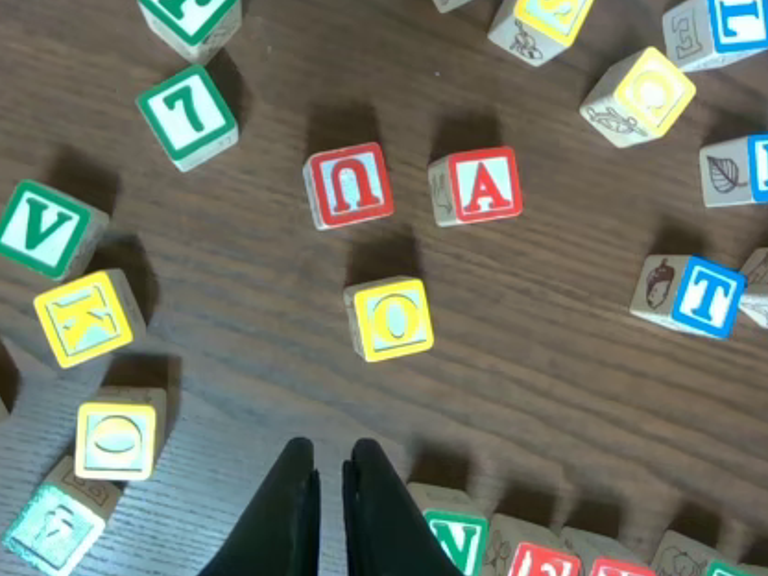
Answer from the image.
Question: In a mirror-image copy of this photo, is the yellow cube at (386, 303) to the right or left of the yellow-topped end cube at (554, 0)?
Answer: Right

Question: Horizontally speaking, is the green cube at (185, 111) between the yellow cube at (386, 303) and the right edge of the image?
Answer: No

Question: If the yellow-topped end cube at (554, 0) were pushed a little toward the right edge of the frame, would it get farther from the centre?
Answer: Yes

Question: Would the green cube at (185, 111) appear on the right or left if this photo were shown unmirrored?
Answer: Left

